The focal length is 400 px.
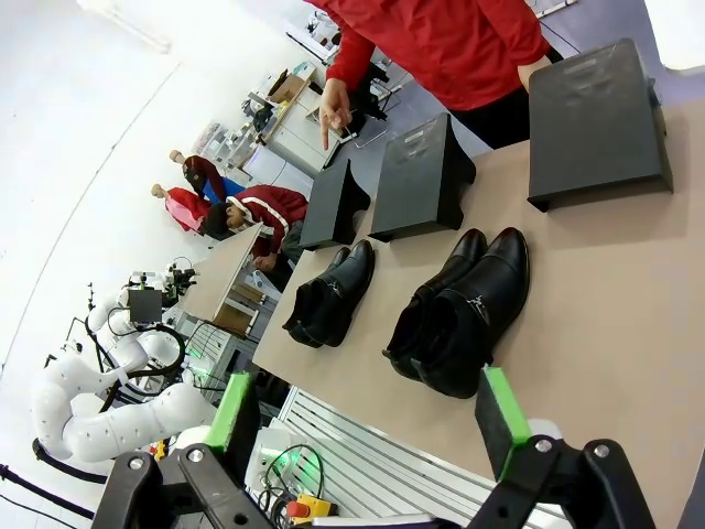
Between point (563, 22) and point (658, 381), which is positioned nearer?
point (658, 381)

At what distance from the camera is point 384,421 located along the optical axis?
637 millimetres

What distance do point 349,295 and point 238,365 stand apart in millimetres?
1447

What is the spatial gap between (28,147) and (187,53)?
8.326 ft

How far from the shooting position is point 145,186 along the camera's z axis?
455.0 centimetres

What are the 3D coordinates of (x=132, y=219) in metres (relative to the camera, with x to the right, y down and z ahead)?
(-2.762, -0.664, 4.452)

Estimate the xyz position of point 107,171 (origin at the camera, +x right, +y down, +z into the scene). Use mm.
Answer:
(-3068, -1266, 4219)

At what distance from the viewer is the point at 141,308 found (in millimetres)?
1039

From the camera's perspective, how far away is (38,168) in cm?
364.2

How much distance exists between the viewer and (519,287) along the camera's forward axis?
53.4 cm

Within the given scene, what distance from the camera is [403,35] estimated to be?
810 mm

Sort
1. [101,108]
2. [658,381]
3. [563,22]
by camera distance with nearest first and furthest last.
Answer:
[658,381] → [563,22] → [101,108]

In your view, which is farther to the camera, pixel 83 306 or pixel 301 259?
pixel 83 306

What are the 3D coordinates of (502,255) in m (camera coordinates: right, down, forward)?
(0.219, -0.026, 0.559)

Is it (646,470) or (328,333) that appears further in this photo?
(328,333)

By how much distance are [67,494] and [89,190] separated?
3650 mm

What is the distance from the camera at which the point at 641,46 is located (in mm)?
1448

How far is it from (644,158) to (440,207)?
38.6 cm

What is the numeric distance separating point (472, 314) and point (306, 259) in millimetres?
832

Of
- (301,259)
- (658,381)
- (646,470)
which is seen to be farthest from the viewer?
(301,259)

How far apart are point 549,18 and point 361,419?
2.97 metres

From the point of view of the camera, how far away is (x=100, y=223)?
4.18 m

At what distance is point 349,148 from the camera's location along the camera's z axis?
180.63 inches
